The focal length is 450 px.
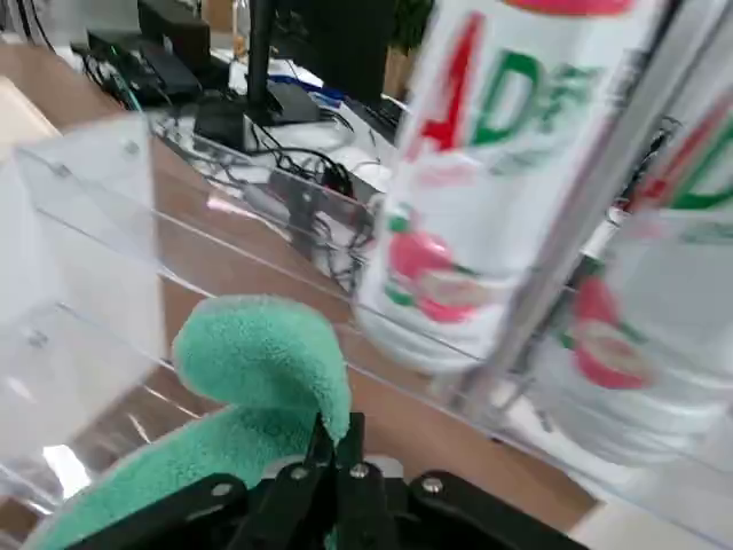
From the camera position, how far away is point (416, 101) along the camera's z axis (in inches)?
5.58

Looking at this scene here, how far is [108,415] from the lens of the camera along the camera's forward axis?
1.106 ft

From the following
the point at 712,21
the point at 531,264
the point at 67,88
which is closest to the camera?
the point at 531,264

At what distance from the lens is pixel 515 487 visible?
36.1 cm

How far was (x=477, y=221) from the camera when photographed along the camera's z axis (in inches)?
5.64

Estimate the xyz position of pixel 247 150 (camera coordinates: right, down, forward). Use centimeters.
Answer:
(-20.5, -21.6, 75.7)

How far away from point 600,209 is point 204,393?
0.784ft

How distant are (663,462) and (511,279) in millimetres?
87

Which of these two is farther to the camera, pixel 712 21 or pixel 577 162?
pixel 712 21

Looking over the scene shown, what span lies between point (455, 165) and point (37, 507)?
329 mm

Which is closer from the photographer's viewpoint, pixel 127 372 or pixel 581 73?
pixel 581 73

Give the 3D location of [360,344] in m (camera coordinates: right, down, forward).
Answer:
(-0.003, 0.028, 0.187)

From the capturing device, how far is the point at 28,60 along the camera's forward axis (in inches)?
33.16

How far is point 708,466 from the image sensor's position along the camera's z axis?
15.7 centimetres

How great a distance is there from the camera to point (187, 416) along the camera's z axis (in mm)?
351

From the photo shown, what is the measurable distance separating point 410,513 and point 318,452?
32 mm

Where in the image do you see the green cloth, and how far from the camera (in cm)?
[258,395], 15.0 cm

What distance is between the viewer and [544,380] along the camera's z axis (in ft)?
0.59
